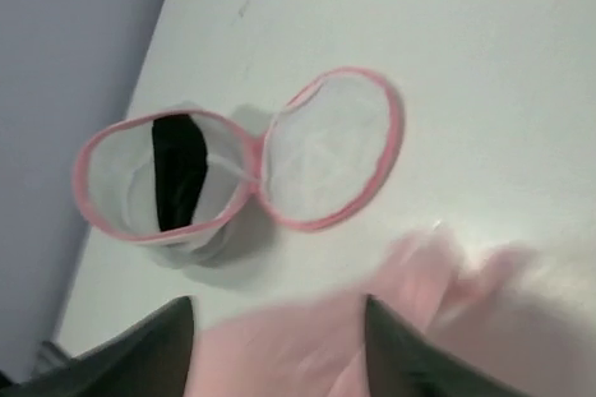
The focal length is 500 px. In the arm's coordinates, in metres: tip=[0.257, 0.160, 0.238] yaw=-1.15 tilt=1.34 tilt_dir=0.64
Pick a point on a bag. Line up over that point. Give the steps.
Bag: pixel (114, 185)
Spot straight below the gripper: (543, 376)
Offset right in the image ≈ -0.337 m
Offset up in the image ≈ 0.204 m
Image right, in the arm's axes = (cos(yaw), sin(yaw)) = (cos(-1.15), sin(-1.15)) = (0.408, -0.913)
Image up, in the arm's axes = (-sin(yaw), cos(yaw)) = (0.913, 0.408)
Move = offset right × image right + offset up × image up = -0.337 × (0.408, -0.913) + 0.204 × (0.913, 0.408) = (0.049, 0.391) m
Goal = tip + move = (0.257, 0.160) + (0.049, 0.391) = (0.306, 0.551) m
Length of the move = √(0.049² + 0.391²) = 0.394 m
Lined up to begin with (within 0.02 m)? 0.394 ≥ 0.02, so no
